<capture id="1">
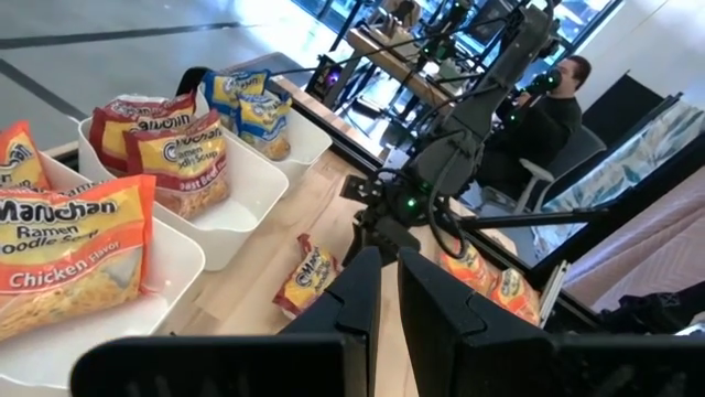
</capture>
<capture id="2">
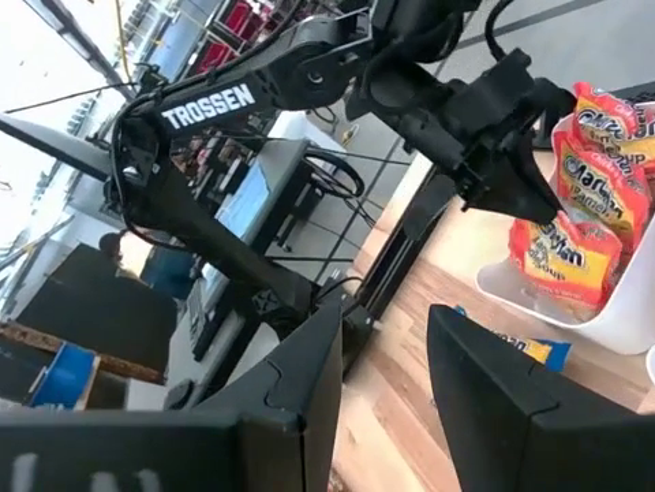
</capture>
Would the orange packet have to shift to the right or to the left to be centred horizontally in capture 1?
Right.
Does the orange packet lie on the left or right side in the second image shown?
Right.
